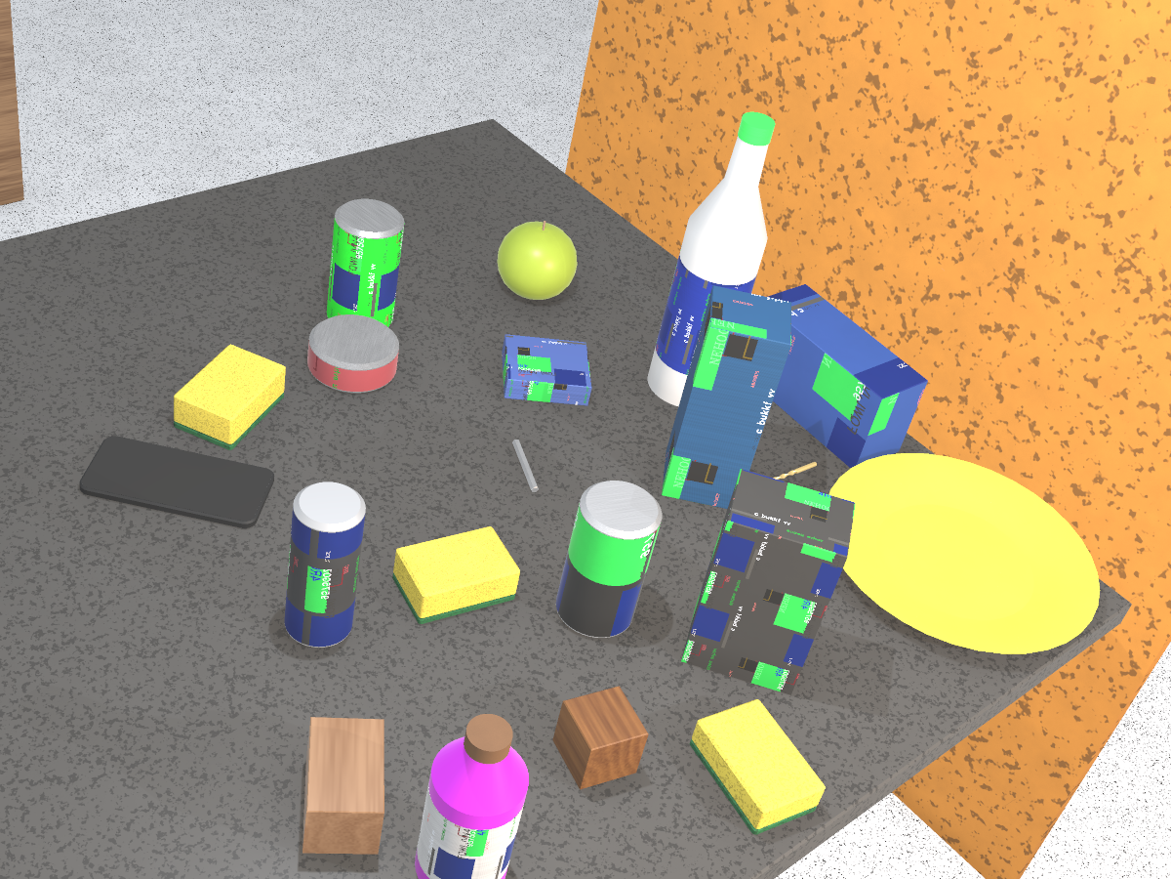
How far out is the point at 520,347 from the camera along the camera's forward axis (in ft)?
4.832

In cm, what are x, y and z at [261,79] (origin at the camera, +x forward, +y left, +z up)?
(308.0, 66.8, 74.1)

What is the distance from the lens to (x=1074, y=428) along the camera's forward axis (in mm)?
1556

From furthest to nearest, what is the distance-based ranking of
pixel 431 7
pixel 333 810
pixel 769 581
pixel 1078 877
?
1. pixel 431 7
2. pixel 1078 877
3. pixel 769 581
4. pixel 333 810

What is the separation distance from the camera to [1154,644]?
5.143 ft

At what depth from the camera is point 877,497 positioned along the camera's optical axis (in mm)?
1417

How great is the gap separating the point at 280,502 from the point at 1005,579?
0.656 metres

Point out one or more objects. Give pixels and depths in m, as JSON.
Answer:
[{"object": "can", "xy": [365, 260], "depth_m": 1.418}]

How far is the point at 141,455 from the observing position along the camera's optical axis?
128.4cm

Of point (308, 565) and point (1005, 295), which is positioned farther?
point (1005, 295)

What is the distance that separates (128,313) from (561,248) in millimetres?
434

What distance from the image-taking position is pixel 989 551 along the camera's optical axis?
4.580 feet

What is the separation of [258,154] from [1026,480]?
5.763ft

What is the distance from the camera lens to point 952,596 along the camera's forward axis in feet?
4.394

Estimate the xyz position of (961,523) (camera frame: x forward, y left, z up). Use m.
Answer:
(1.420, -0.357, -0.079)

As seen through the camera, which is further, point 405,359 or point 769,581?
point 405,359

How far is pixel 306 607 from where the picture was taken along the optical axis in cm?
113.6

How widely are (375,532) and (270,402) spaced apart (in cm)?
17.9
